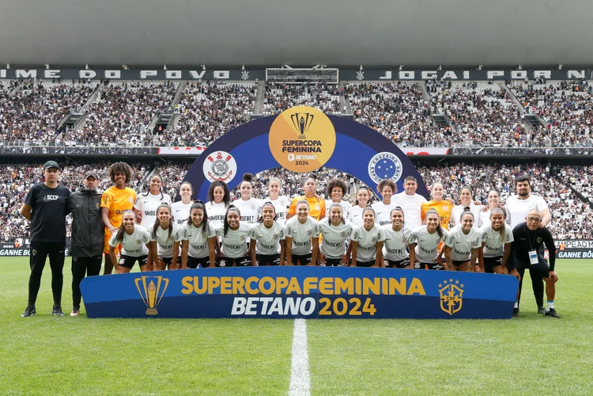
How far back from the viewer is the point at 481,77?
4122 centimetres

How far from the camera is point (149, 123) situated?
38.1 m

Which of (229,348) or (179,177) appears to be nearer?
(229,348)

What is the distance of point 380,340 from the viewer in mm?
5398

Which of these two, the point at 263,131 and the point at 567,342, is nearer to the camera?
the point at 567,342

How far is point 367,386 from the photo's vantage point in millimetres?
3846

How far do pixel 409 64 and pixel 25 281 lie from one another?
1333 inches

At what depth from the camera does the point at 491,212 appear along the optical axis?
7090 mm

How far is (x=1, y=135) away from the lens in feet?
120

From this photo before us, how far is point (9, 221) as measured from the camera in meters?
29.5

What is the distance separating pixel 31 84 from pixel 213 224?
130 ft

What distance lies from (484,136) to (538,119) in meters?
4.80

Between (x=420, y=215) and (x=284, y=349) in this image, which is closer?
(x=284, y=349)

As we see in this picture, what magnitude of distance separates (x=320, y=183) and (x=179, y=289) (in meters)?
26.1

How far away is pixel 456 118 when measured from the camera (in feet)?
124

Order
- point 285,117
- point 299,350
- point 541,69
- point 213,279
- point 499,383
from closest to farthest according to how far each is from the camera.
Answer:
point 499,383 → point 299,350 → point 213,279 → point 285,117 → point 541,69

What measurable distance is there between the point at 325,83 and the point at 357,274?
35656 mm

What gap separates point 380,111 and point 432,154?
6496 mm

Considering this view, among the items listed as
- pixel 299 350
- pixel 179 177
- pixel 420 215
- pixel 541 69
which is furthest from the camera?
pixel 541 69

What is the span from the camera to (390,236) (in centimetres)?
736

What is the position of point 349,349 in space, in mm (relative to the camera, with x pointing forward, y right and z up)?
(4969, 474, -1344)

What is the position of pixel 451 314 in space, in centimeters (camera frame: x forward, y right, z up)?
(669, 185, -138)

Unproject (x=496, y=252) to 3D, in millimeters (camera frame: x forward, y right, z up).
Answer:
(7348, 2630, -711)
